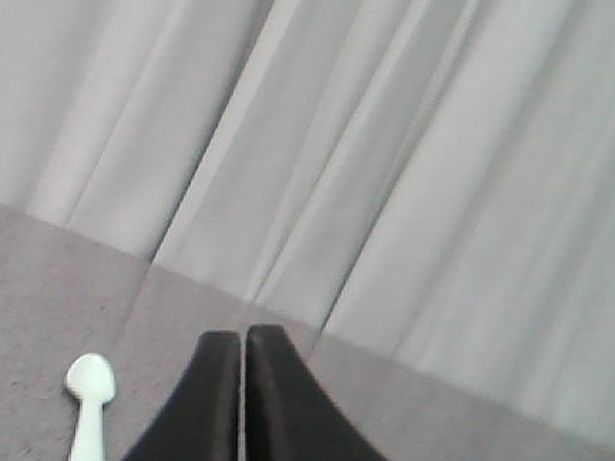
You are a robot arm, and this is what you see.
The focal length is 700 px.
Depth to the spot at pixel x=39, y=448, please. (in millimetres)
Approximately 387 mm.
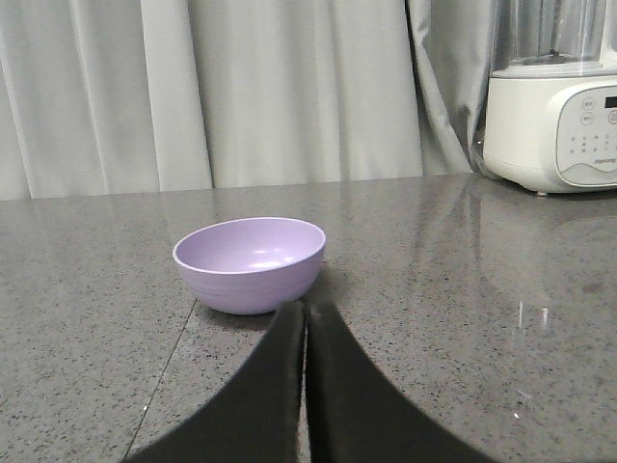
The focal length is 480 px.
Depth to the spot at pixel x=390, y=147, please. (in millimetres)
Approximately 859 mm.
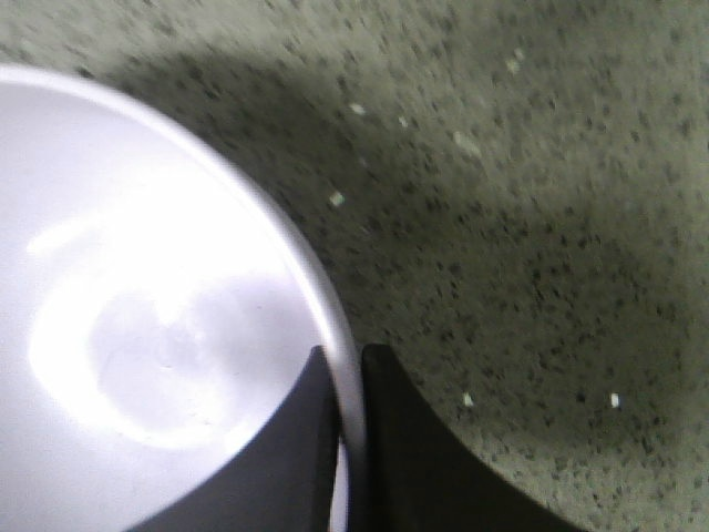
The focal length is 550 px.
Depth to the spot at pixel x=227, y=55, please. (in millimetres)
Approximately 164 mm.
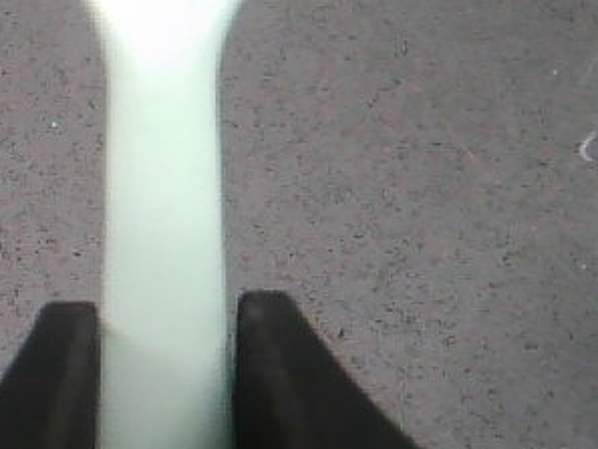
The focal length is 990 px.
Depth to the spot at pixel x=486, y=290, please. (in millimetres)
Approximately 613 mm.
